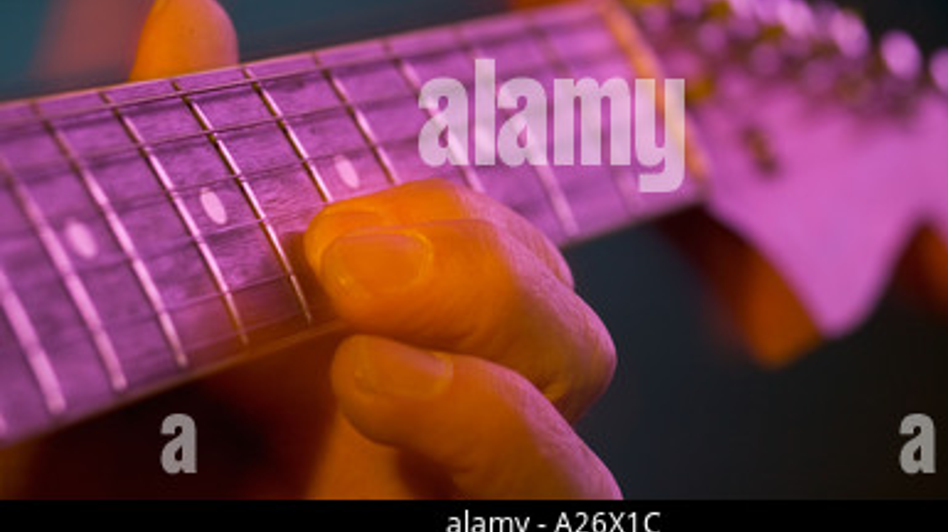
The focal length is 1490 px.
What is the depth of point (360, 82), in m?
0.263
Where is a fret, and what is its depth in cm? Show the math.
Location: (92, 144)
Edge pixels: (75, 97), (161, 373)
Size in pixels = √((161 - 75)² + (373 - 97)²) = 289 px
Physical size ≈ 4.3 cm
Distance = focal length · physical size / size in pixels = 1490 · 4.3 / 289 = 22.2 cm
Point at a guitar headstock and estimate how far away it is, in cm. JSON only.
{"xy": [808, 141], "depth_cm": 35.8}
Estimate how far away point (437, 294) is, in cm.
20.9
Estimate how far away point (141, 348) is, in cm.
21.1
